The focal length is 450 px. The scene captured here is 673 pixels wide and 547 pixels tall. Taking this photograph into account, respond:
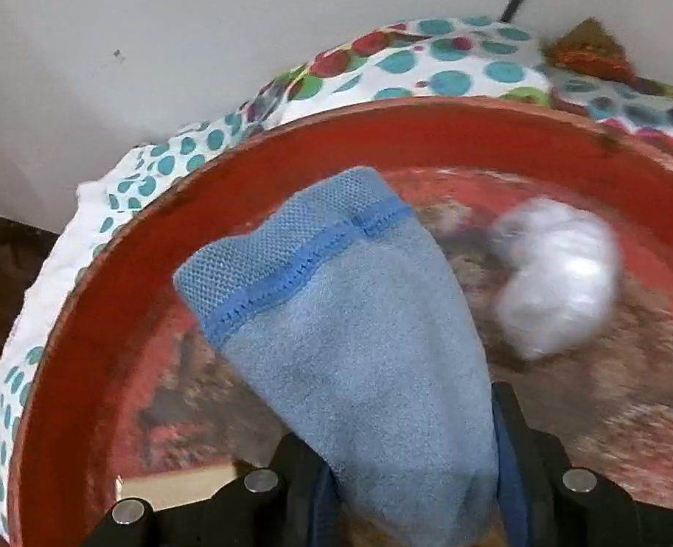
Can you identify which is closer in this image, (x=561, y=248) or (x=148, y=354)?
(x=561, y=248)

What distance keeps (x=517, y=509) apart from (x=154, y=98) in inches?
22.66

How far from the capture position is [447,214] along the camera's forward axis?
0.689 feet

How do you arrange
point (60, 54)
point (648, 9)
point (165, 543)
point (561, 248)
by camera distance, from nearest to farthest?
point (165, 543) → point (561, 248) → point (648, 9) → point (60, 54)

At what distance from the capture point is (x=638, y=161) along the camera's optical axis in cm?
16.6

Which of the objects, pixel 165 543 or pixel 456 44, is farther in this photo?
pixel 456 44

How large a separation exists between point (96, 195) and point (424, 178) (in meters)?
0.464

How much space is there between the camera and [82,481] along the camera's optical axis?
0.162 m

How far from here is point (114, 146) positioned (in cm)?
63.4

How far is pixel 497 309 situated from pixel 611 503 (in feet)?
0.313

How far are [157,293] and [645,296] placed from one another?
224 mm

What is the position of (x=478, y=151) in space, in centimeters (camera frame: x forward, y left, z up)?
(21.4, -6.9, 6.2)

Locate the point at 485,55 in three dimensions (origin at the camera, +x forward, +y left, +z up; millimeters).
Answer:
(249, -88, 137)

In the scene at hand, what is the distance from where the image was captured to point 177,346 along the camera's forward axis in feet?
0.646

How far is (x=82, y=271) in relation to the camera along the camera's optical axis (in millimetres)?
461

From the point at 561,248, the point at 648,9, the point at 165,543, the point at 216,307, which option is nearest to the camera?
the point at 165,543

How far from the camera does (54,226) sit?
1.064 metres

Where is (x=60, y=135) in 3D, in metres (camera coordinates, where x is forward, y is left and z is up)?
(0.673, 0.503, 0.238)

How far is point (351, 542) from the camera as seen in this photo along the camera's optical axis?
0.447 feet

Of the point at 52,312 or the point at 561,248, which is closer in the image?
the point at 561,248

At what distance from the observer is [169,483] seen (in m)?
0.116

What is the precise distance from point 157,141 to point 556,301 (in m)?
0.580

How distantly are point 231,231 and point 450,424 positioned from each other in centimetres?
16.4
